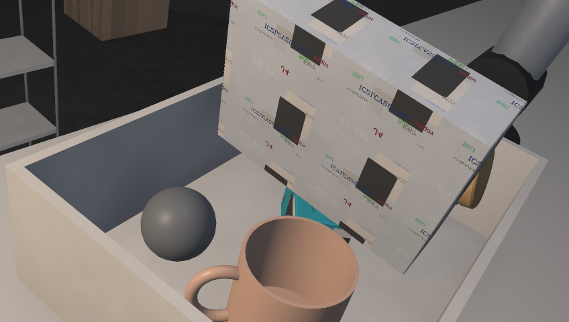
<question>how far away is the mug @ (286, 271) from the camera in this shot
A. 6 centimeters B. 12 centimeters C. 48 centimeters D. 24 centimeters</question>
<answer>C.</answer>
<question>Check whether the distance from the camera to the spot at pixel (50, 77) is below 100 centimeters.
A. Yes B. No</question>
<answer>B.</answer>
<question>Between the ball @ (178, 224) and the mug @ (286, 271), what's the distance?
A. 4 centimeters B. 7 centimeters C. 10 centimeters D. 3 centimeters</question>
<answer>C.</answer>
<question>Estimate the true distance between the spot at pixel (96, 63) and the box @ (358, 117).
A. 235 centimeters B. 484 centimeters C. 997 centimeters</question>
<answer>A.</answer>
